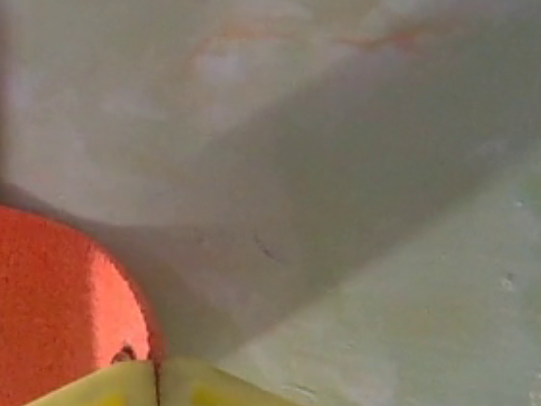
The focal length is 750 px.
By my estimate, pixel (310, 112) is 105 millimetres from the camera.
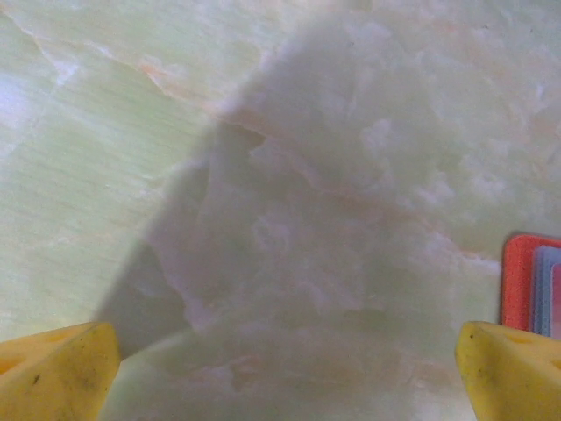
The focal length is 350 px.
By my estimate, pixel (551, 97) is 149 millimetres from the camera.
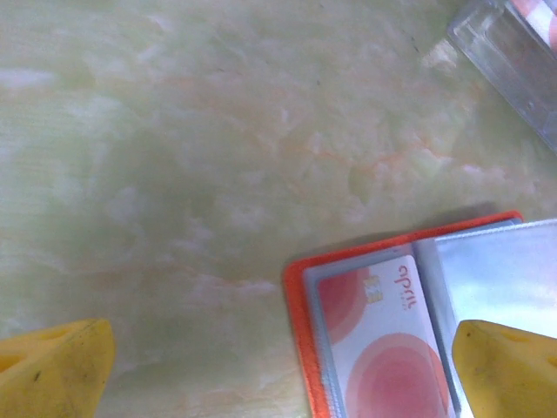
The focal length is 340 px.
By my estimate, pixel (536, 396) is 67 millimetres from the camera.
